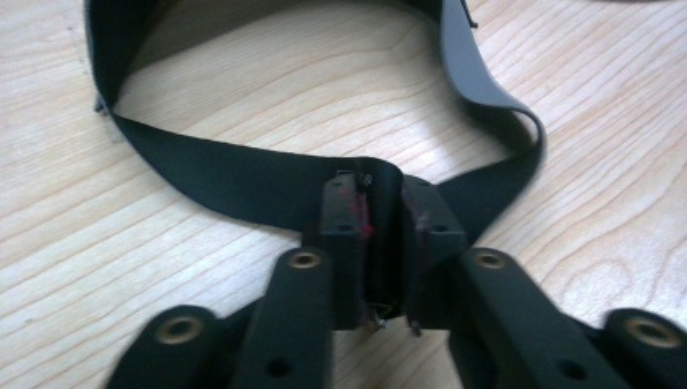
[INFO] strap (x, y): 219,174
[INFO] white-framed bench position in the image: no white-framed bench in view
